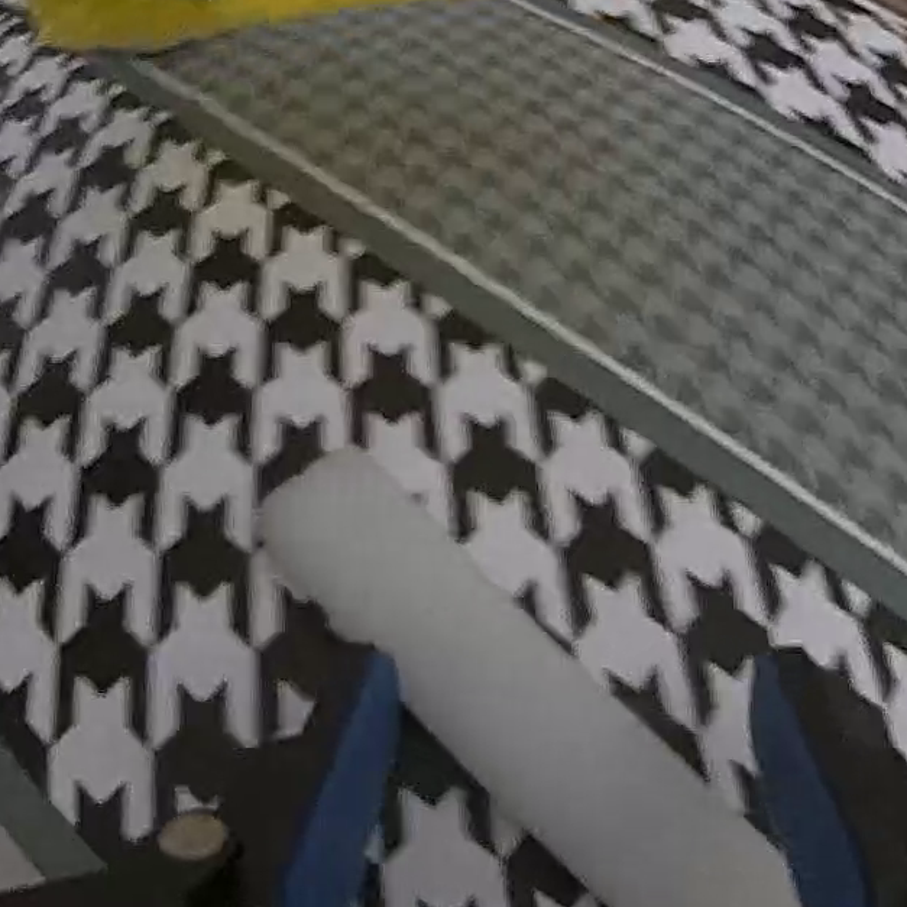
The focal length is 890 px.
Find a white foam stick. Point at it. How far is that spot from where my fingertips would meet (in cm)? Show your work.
Where the fingertips would meet: at (579, 681), depth ≈ 12.9 cm
White foam stick: at (573, 767), depth ≈ 11.2 cm
Ahead = object depth - fingertip depth = 11.2 - 12.9 = -1.7 cm
Right of the fingertips ≈ -0.1 cm
Down from the fingertips ≈ 0.7 cm
Total distance = √(ahead² + right² + down²) = √((-1.7)² + (-0.1)² + 0.7²) = 1.8 cm
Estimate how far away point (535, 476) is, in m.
0.145
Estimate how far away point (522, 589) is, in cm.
13.2
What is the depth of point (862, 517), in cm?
15.0
